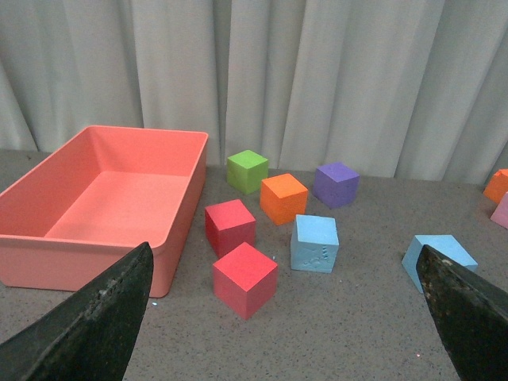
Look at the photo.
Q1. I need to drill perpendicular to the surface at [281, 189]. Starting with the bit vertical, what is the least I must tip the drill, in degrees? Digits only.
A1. 3

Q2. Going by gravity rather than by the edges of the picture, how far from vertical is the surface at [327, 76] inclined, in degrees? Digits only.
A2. 1

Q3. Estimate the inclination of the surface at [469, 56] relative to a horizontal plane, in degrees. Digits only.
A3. 90

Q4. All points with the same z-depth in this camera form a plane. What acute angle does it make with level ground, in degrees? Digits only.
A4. 58

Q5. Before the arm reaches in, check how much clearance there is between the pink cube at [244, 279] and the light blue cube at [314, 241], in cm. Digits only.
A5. 5.6

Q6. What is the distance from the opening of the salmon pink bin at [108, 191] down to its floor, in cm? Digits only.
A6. 9.9

